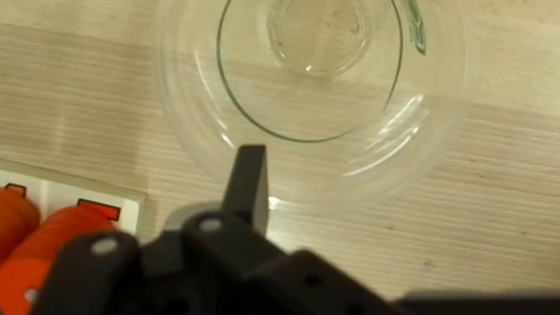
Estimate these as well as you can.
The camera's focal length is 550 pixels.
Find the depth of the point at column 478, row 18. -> ~25.6 cm
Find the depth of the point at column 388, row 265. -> ~30.7 cm
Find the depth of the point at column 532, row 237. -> ~29.4 cm
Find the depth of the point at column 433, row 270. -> ~30.6 cm
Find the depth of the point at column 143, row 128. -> ~29.1 cm
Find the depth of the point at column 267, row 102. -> ~28.0 cm
